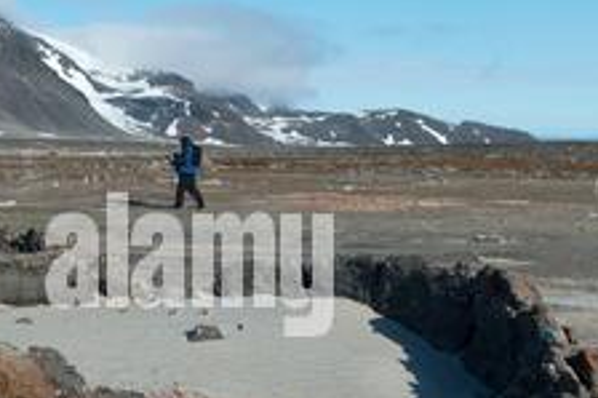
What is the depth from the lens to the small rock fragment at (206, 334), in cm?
1081.6
